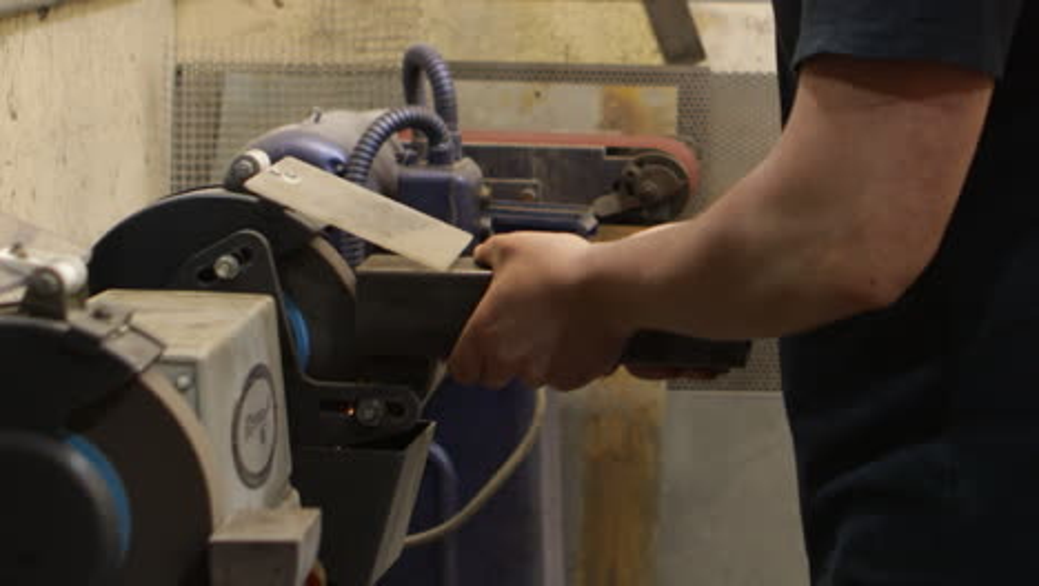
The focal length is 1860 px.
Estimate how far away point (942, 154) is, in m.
1.070
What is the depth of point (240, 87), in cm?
260.8
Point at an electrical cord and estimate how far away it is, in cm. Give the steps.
Pixel: (491, 482)
Edge pixels: (414, 547), (547, 391)
Apparent size = sqrt((547 - 414)^2 + (547 - 391)^2) = 205 px
Physical size ≈ 21.2 cm
Distance = focal length * physical size / apparent size = 1860 * 21.2 / 205 = 192.4 cm
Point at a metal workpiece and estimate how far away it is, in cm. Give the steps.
Pixel: (456, 296)
Edge pixels: (358, 296), (744, 358)
Apparent size = sqrt((744 - 358)^2 + (358 - 296)^2) = 391 px
Physical size ≈ 25.7 cm
Distance = focal length * physical size / apparent size = 1860 * 25.7 / 391 = 122.3 cm
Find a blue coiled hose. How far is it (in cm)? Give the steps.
Pixel: (394, 127)
Edge pixels: (351, 154), (447, 127)
Apparent size = sqrt((447 - 351)^2 + (154 - 127)^2) = 100 px
Physical size ≈ 9.6 cm
Distance = focal length * physical size / apparent size = 1860 * 9.6 / 100 = 178.6 cm
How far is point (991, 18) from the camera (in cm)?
106.1
